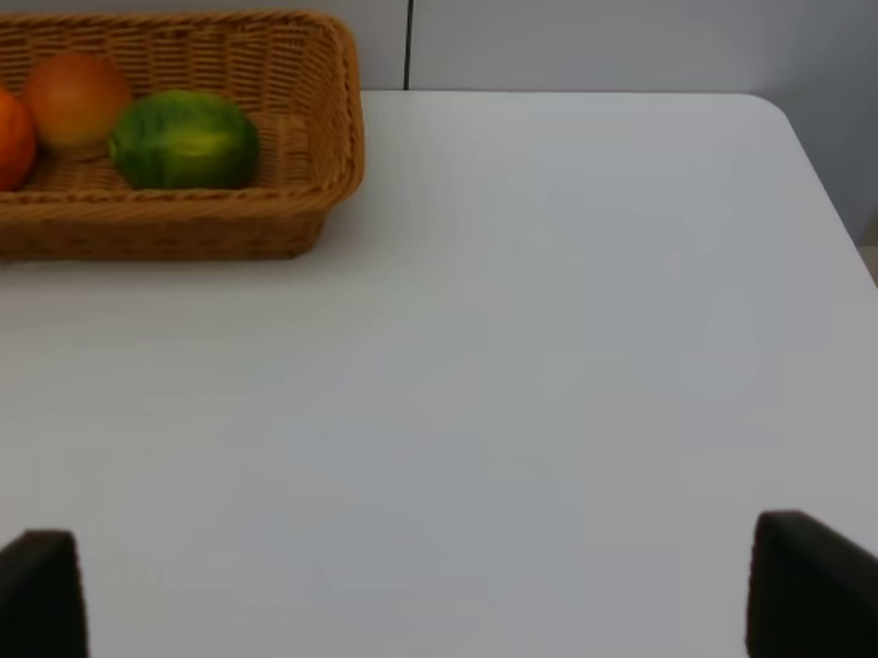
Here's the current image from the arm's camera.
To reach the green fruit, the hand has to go left.
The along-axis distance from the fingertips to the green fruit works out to 42.3 centimetres.
